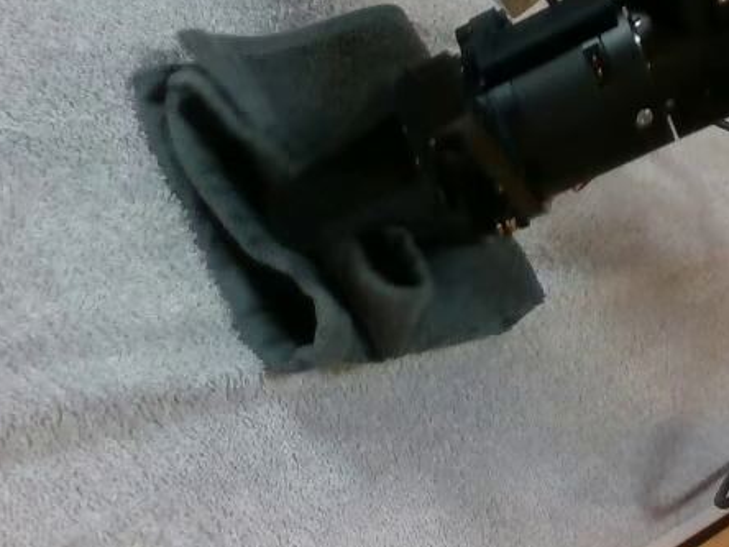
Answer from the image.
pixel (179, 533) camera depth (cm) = 35.4
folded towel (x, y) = (278, 107)
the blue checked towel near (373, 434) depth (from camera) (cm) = no blue checked towel in view
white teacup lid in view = no
